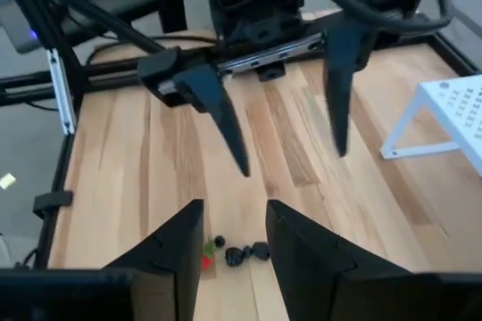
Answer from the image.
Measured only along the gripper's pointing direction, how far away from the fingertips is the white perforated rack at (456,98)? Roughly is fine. 23 centimetres
